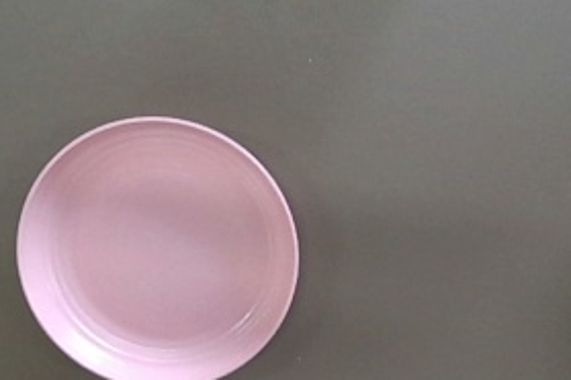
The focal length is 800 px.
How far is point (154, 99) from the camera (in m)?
0.561
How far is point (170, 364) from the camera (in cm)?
58.6
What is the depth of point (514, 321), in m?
0.587
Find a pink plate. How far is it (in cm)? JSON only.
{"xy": [158, 252], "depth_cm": 58.1}
